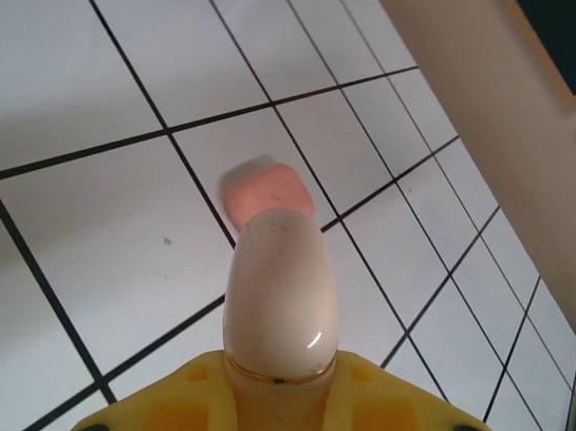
1. Let me know the depth of the point at (x=8, y=153). Use a full sentence.
The distance from the camera to the point at (x=8, y=153) is 18.2 centimetres.
2. For this image, is the camera closer to the point at (x=127, y=414) or not, when compared with the point at (x=354, y=7)? Reply YES or NO.
YES
3. Identify whichever of the point at (x=155, y=313) and the point at (x=31, y=277) lies farther from the camera. Use a full sentence.
Of the point at (x=155, y=313) and the point at (x=31, y=277), the more remote from the camera is the point at (x=155, y=313).
4. Let me know the depth of the point at (x=202, y=29). Use a full sentence.
The point at (x=202, y=29) has a depth from the camera of 29.9 centimetres.
